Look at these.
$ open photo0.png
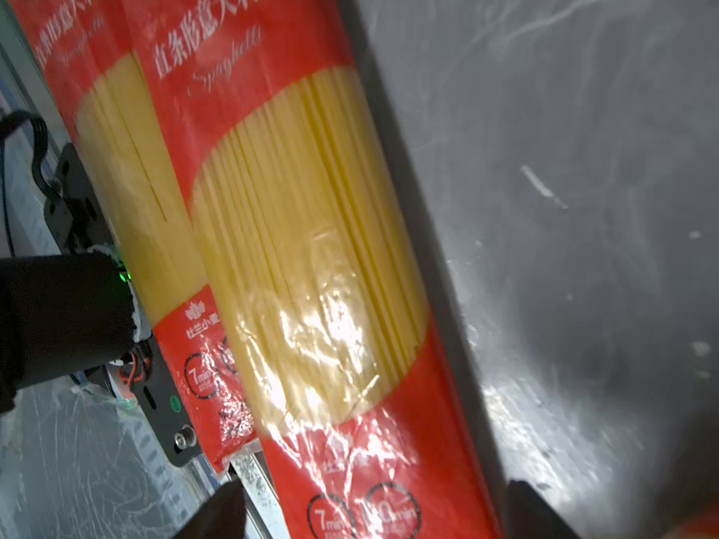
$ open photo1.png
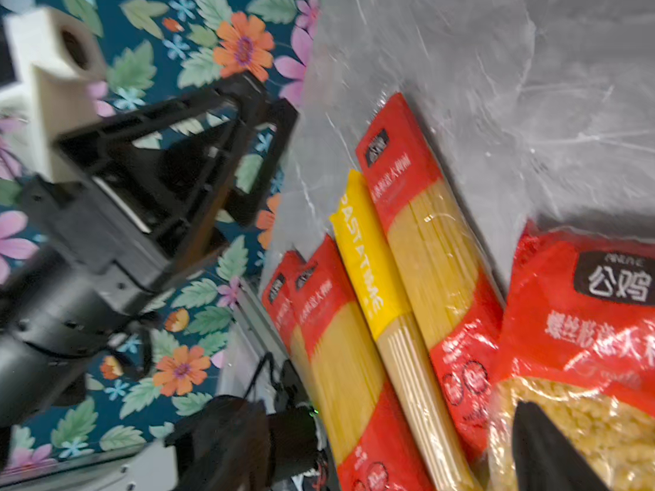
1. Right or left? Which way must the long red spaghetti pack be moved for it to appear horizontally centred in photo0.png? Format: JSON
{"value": "right"}
